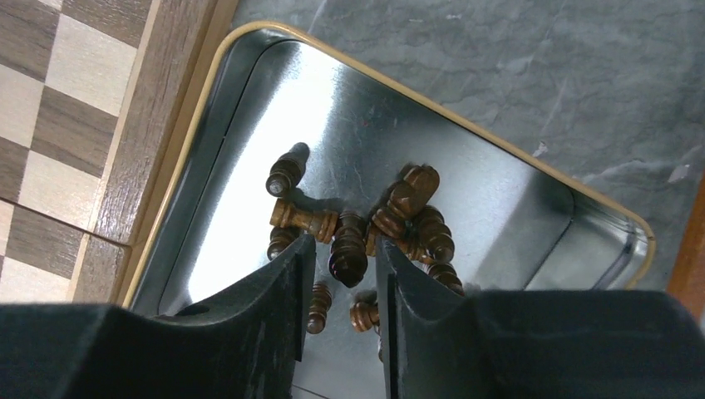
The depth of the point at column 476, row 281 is 20.4 cm.
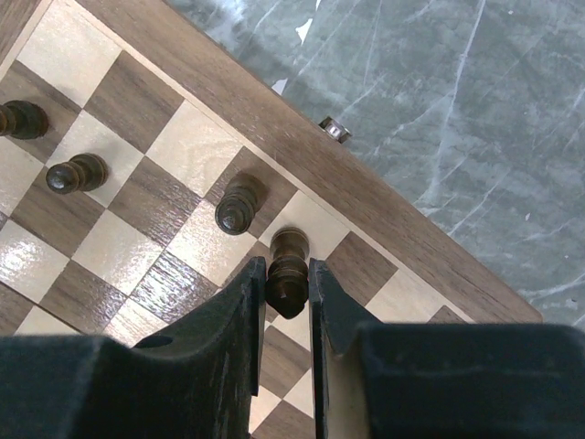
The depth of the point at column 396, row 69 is 18.9 cm.
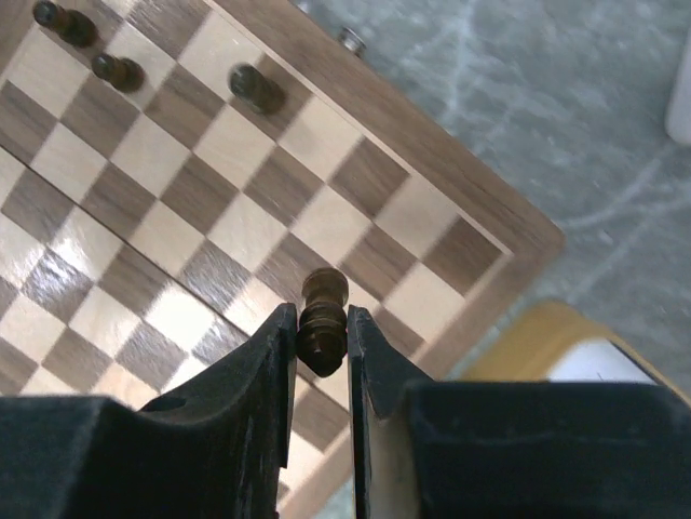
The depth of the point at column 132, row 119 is 22.9 cm.
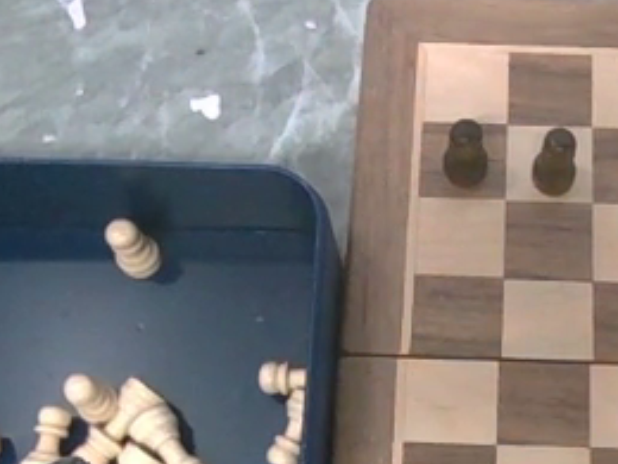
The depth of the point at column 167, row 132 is 42.0 cm.
